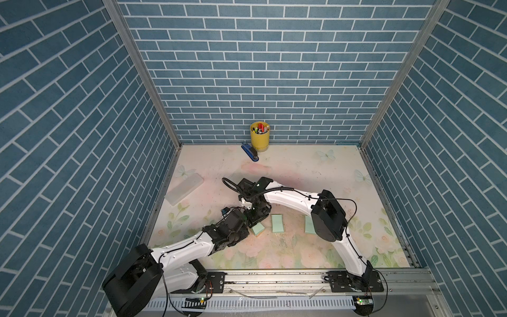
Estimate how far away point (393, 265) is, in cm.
80.3
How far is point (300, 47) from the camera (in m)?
0.83
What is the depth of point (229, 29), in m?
0.78
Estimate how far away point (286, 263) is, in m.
0.80
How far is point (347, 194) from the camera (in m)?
1.02
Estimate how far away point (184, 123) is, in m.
1.15
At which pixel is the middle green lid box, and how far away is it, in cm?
(277, 220), 89.2 cm
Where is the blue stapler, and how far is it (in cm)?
(249, 150), 115.0 cm
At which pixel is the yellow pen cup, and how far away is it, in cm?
(261, 142), 114.5 cm
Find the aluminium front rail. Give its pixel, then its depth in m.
(246, 294), 0.732 m
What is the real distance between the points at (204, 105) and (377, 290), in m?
1.14
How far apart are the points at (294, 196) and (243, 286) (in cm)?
43.9
